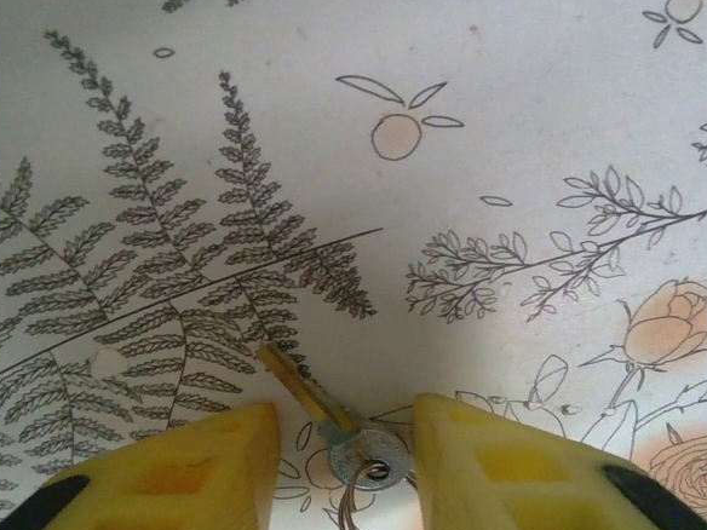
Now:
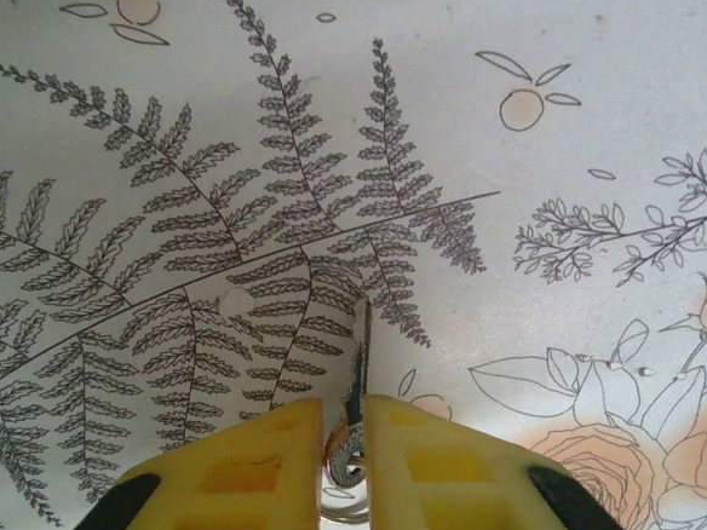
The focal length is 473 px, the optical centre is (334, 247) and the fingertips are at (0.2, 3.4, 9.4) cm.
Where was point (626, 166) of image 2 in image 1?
[523, 190]
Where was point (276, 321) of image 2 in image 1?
[154, 380]
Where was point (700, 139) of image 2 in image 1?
[604, 155]
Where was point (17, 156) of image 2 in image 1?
out of view
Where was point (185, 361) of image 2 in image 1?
[63, 427]
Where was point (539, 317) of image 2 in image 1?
[442, 360]
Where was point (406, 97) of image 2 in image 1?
[263, 133]
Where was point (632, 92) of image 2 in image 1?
[521, 108]
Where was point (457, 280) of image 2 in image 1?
[345, 326]
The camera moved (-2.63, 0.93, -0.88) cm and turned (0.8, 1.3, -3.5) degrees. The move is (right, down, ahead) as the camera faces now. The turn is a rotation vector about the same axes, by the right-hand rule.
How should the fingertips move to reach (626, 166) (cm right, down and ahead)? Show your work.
Match in image 1: (523, 190)
Lens distortion: small
Corrected for the turn = (523, 190) rotated by (-0.8, -1.3, 3.5) degrees = (513, 208)
Shift in x = 513 − 626 = -113 px
Pixels from centre = 513 − 334 = 179 px
Depth = (focal length × move right − pixels from centre × move ahead) ÷ shift = (473 × (-2.63) − 179 × (-0.88)) ÷ (-113) = (-1243.99 − (-157.52)) ÷ (-113) = -1086.47 ÷ (-113) = 9.6 cm
Right of the camera = (x − centre x) × depth ÷ focal length = (626 − 334) × 9.6 ÷ 473 = 5.9 cm
Down from the camera = (y − centre y) × depth ÷ focal length = (166 − 247) × 9.6 ÷ 473 = -1.6 cm
Offset = (right, down, depth) − fingertips = (5.9, -1.6, 9.6) − (0.2, 3.4, 9.4) = (5.7, -5.0, 0.2) cm
Between the fingers? no
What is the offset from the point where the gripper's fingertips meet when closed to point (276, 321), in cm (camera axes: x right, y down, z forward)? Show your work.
Match in image 1: (154, 380)
Lens distortion: small
Corrected for the turn = (154, 380) rotated by (-0.8, -1.3, 3.5) degrees = (133, 377)
Shift in x = 133 − 276 = -143 px
Pixels from centre = 133 − 334 = -201 px
Depth = (focal length × move right − pixels from centre × move ahead) ÷ shift = (473 × (-2.63) − (-201) × (-0.88)) ÷ (-143) = (-1243.99 − 176.88) ÷ (-143) = -1420.87 ÷ (-143) = 9.9 cm
Right of the camera = (x − centre x) × depth ÷ focal length = (276 − 334) × 9.9 ÷ 473 = -1.2 cm
Down from the camera = (y − centre y) × depth ÷ focal length = (321 − 247) × 9.9 ÷ 473 = 1.5 cm
Offset = (right, down, depth) − fingertips = (-1.2, 1.5, 9.9) − (0.2, 3.4, 9.4) = (-1.4, -1.9, 0.5) cm
Between the fingers? maybe
